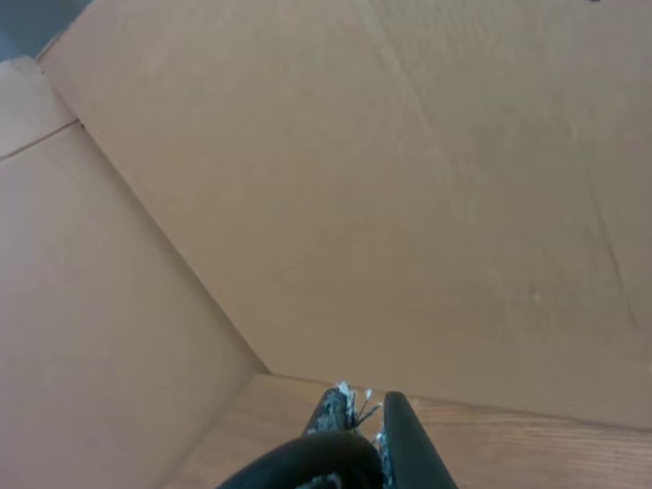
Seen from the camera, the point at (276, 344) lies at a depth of 104 centimetres.
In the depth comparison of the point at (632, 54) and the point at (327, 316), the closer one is the point at (632, 54).
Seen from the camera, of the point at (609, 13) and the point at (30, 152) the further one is the point at (30, 152).
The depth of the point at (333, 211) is 67 centimetres.
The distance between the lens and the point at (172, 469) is 108 centimetres.
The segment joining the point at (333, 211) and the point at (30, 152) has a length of 64 centimetres.
